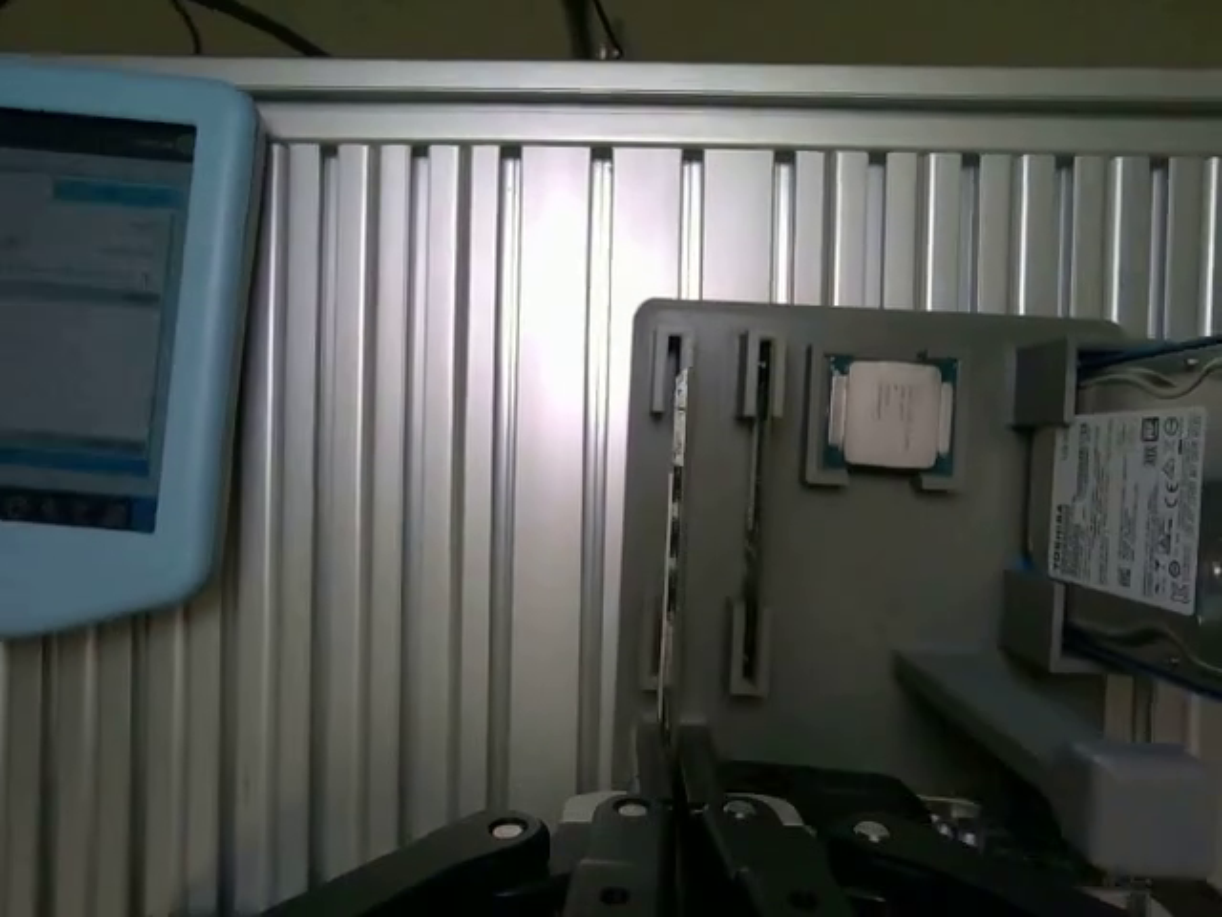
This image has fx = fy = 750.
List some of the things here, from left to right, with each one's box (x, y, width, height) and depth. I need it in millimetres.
light blue tablet: [0, 61, 263, 577], 298 mm
gray plastic tray: [617, 300, 504, 493], 317 mm

